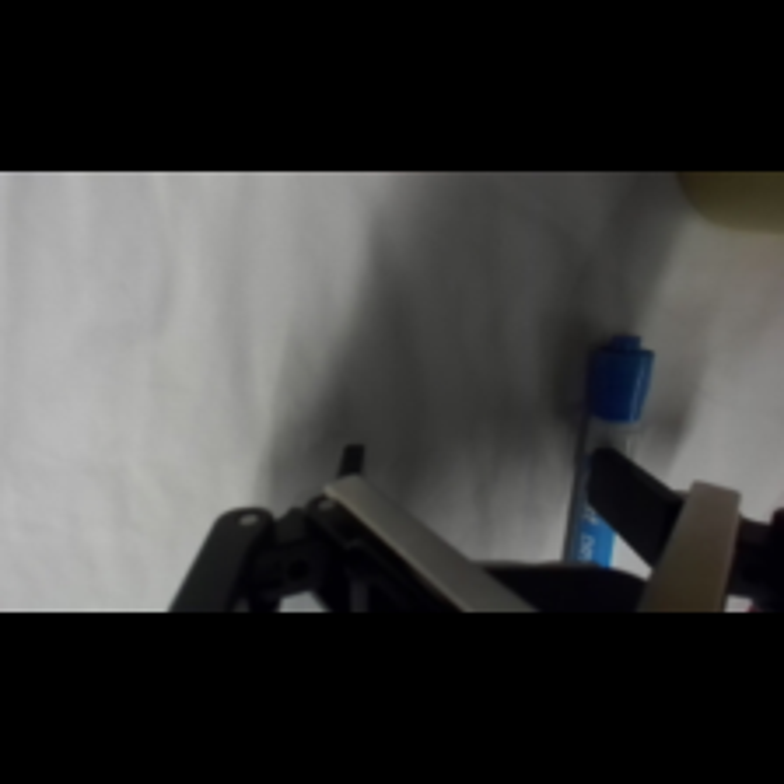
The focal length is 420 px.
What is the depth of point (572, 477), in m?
0.169
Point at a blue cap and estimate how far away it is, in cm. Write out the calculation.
Pixel: (621, 372)
Endpoints: (621, 337), (621, 421)
Apparent size = 421 - 337 = 84 px
Actual size ≈ 3.0 cm
Distance from the camera = focal length · actual size / apparent size = 420 · 3.0 / 84 = 15.0 cm
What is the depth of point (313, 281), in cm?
15.1
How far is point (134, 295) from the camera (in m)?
0.153
